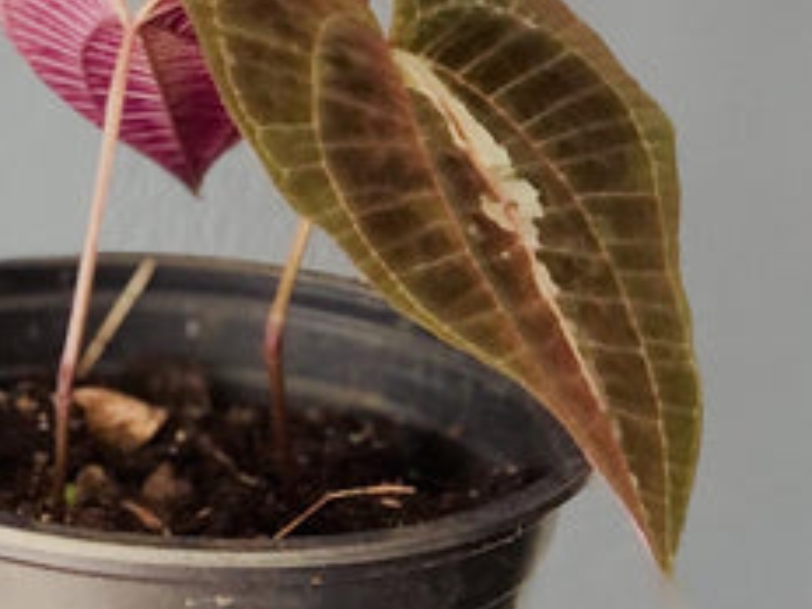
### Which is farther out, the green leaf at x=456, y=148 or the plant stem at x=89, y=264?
the plant stem

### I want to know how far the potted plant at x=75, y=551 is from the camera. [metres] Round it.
about 0.44 m

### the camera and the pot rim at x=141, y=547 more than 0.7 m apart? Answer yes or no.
no

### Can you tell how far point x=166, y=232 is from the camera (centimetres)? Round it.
about 69 cm

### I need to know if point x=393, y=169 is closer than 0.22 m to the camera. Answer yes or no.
no

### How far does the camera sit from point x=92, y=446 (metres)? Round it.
about 0.54 m

